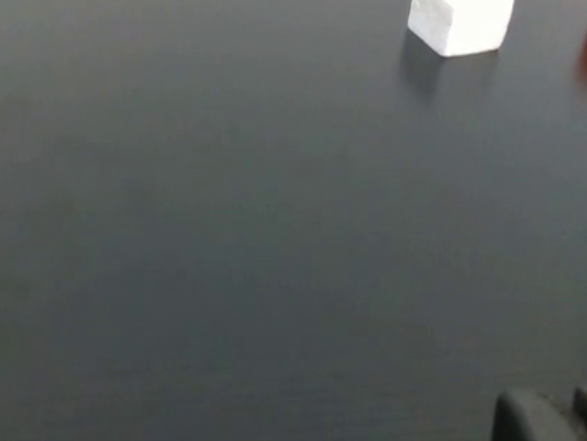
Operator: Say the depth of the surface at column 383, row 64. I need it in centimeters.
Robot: 42.1 centimeters.
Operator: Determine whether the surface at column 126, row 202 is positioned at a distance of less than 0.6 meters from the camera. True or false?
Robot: True.
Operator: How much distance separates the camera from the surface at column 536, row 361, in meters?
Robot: 0.272 meters.
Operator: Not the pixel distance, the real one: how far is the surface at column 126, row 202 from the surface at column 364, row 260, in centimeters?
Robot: 9.0 centimeters.
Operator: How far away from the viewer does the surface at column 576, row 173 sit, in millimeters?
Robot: 359 millimeters.
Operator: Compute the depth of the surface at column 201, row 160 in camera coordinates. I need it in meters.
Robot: 0.341 meters.
